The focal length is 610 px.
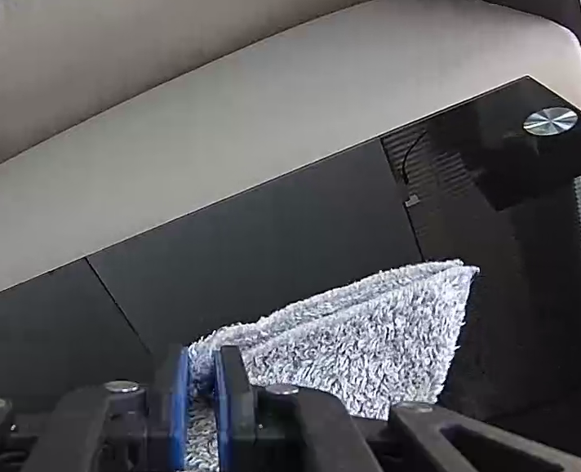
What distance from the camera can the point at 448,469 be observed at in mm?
70

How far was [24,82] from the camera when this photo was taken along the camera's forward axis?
1.123 metres

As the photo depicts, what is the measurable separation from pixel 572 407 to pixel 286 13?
103.0 centimetres

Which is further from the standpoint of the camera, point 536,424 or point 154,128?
point 154,128

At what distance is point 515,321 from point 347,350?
0.121 meters

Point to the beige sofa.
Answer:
(207, 95)

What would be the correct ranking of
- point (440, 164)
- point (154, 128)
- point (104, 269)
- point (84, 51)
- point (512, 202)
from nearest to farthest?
1. point (512, 202)
2. point (440, 164)
3. point (104, 269)
4. point (154, 128)
5. point (84, 51)

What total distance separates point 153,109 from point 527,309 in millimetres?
806

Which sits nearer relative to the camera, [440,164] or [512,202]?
[512,202]

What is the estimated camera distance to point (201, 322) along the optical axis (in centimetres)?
36.0

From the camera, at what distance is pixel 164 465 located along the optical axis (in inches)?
3.67

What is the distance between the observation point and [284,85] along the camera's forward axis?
80.0 cm

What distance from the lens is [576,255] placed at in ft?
0.925

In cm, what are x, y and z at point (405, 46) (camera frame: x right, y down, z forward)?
(15.4, -24.4, 75.8)

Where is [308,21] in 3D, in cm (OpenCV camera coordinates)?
(4.3, -41.4, 112.9)

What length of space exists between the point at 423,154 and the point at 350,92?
0.957 ft

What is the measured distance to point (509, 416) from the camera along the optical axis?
0.224 metres

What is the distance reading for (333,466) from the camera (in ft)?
0.240
